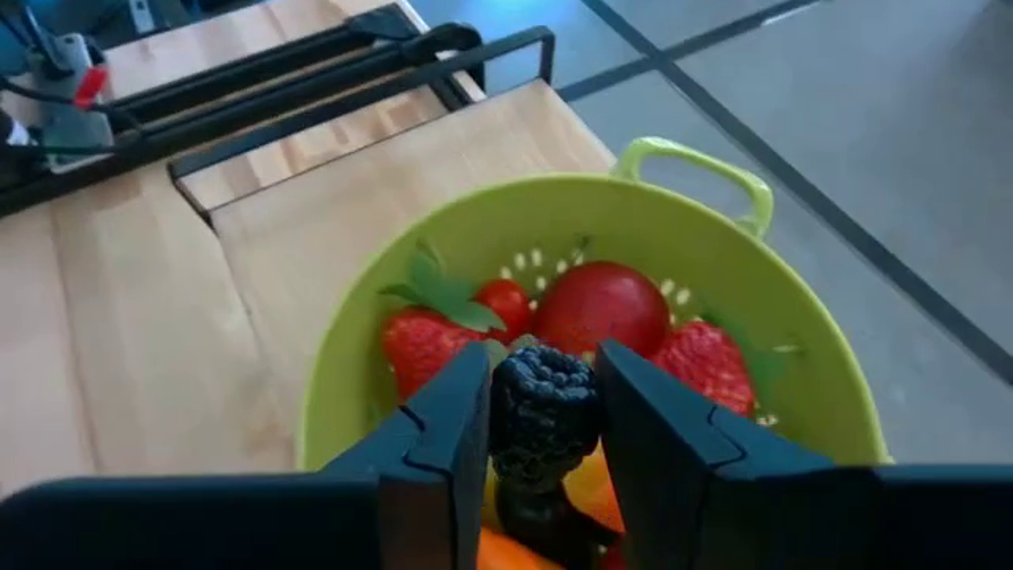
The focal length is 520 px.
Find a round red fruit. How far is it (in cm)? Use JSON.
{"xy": [603, 301], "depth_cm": 16.2}
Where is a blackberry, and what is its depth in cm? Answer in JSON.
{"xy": [546, 401], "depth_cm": 9.5}
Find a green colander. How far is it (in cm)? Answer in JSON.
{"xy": [515, 231], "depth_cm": 18.0}
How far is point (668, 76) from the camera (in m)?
1.801
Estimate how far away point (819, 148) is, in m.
1.641
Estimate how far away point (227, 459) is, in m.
0.335
